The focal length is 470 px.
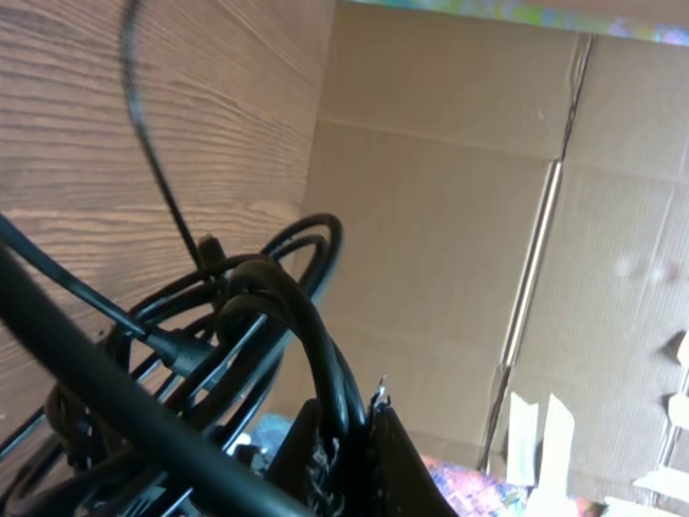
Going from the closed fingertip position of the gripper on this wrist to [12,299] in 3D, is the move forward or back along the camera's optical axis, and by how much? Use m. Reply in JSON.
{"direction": "back", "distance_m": 0.032}

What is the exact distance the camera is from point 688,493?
832 mm

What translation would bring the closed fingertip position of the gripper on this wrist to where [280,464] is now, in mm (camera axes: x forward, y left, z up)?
(-28, 11, 4)

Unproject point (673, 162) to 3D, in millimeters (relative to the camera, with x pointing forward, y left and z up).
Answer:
(773, -564, 163)

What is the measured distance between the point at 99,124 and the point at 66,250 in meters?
0.097

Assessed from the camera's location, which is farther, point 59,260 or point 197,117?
point 197,117

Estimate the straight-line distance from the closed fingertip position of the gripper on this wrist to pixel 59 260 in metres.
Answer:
0.324

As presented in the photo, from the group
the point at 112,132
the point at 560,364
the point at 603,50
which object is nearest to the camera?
the point at 112,132

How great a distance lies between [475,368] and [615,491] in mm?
352

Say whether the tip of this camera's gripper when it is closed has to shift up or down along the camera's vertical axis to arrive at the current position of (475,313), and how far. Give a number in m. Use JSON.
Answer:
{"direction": "down", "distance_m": 0.069}

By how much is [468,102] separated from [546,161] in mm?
172

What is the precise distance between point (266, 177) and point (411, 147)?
29.4 centimetres

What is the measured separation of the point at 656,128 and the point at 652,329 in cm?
35.2

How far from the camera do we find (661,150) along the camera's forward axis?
774 mm

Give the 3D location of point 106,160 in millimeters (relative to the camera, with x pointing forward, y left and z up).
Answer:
(367, 184, 76)

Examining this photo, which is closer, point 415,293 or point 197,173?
point 197,173

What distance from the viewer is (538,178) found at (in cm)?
81.4

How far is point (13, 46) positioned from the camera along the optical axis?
0.275m

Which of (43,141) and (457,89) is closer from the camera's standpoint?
(43,141)

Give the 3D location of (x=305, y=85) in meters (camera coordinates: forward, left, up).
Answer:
(0.770, 0.064, 0.285)

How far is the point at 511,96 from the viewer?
0.806 metres

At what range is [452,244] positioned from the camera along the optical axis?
2.802 feet

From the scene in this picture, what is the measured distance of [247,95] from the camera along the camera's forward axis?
57.6 cm

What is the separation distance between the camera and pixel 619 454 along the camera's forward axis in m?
0.849

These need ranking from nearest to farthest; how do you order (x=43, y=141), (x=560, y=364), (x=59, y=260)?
(x=43, y=141), (x=59, y=260), (x=560, y=364)

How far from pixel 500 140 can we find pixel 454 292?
0.938 feet

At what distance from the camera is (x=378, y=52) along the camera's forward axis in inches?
32.98
